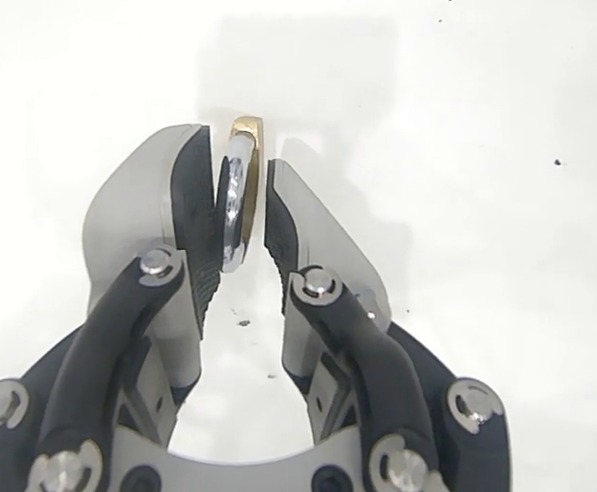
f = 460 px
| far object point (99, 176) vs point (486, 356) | Point (486, 356) |
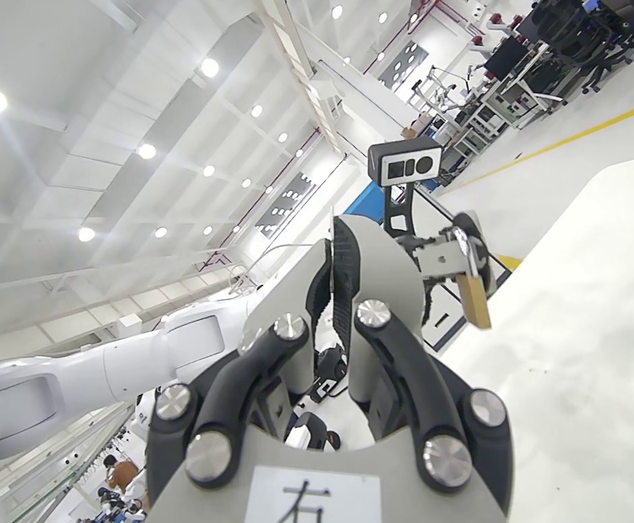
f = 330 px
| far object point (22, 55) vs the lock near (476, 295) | Point (22, 55) |
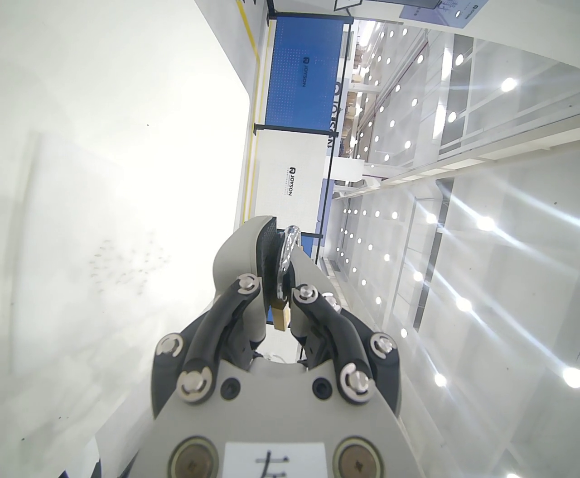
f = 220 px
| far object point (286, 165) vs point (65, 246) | Point (286, 165) |
